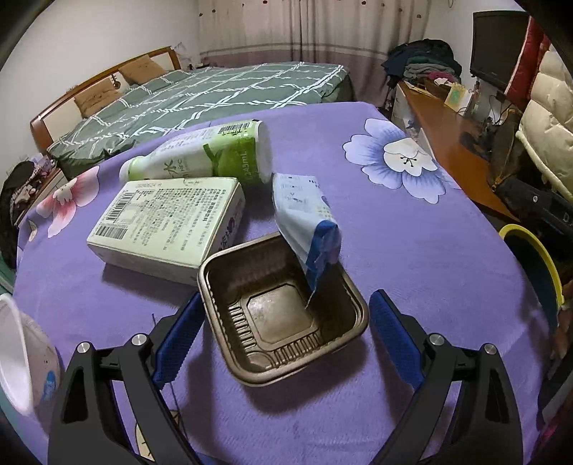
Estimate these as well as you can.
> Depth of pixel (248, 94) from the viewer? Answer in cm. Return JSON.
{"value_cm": 90.1}
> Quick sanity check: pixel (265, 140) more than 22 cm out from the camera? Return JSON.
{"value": false}
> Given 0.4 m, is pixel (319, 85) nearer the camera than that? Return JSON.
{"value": false}
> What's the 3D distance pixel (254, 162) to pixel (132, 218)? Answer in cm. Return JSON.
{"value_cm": 9.9}
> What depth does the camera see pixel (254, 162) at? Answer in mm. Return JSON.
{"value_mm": 151}
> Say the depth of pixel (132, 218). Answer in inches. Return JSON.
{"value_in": 5.2}
